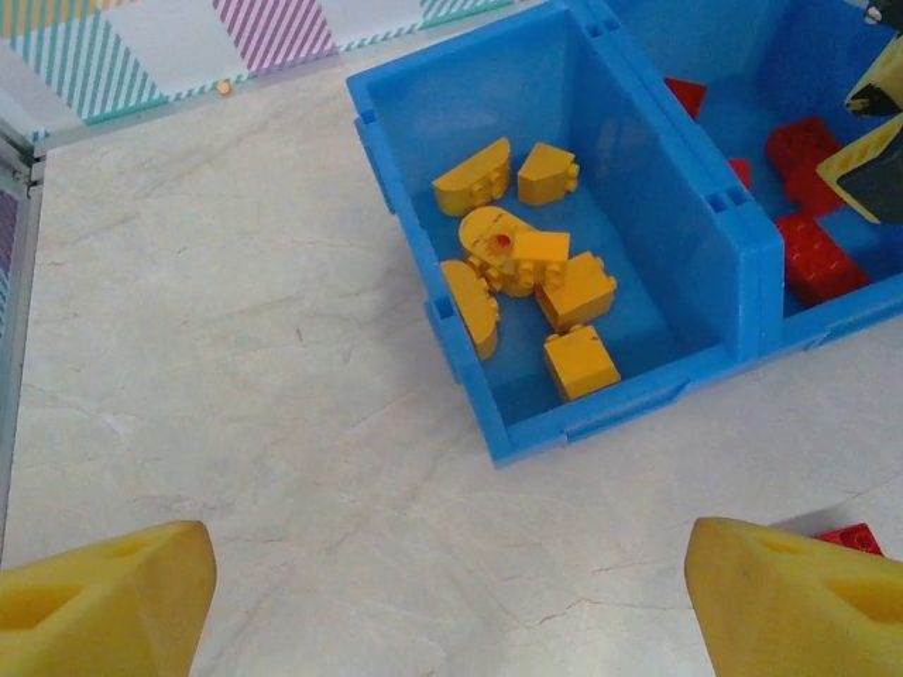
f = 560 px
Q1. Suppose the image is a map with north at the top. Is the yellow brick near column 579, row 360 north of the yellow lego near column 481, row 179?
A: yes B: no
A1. B: no

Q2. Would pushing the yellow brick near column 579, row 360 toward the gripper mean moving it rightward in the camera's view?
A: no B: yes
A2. A: no

